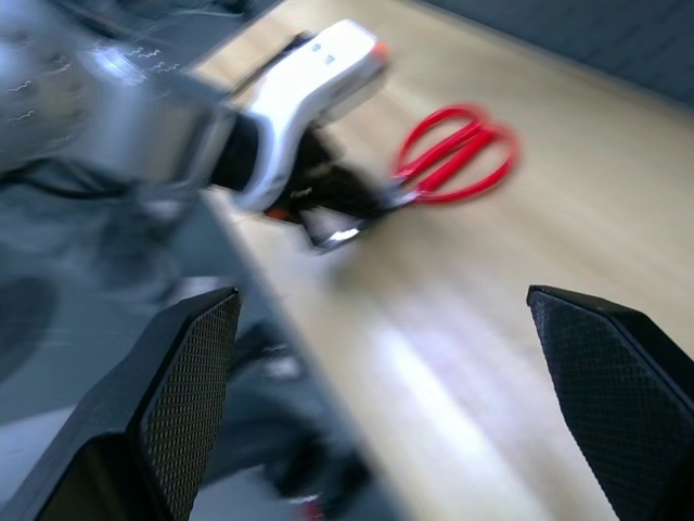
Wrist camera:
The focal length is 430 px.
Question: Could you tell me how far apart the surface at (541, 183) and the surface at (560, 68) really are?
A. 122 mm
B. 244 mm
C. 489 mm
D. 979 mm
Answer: A.

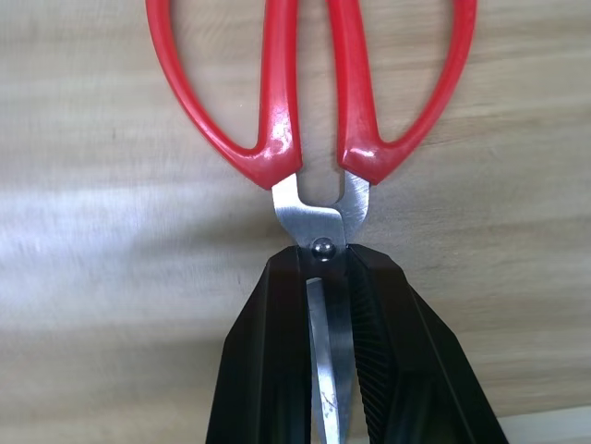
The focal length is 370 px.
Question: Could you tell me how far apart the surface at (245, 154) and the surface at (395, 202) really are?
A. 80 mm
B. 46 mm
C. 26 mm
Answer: B.

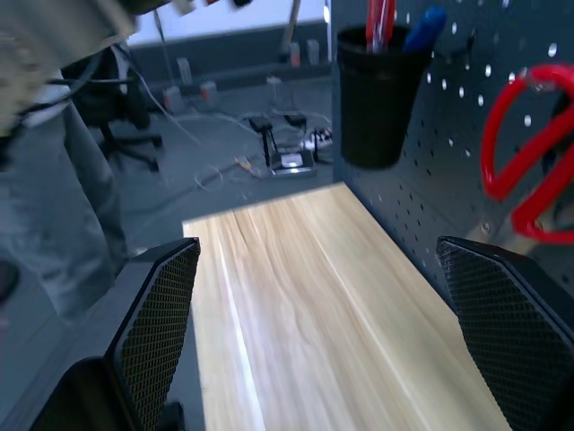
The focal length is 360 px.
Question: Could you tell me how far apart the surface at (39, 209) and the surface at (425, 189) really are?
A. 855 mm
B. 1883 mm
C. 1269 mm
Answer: A.

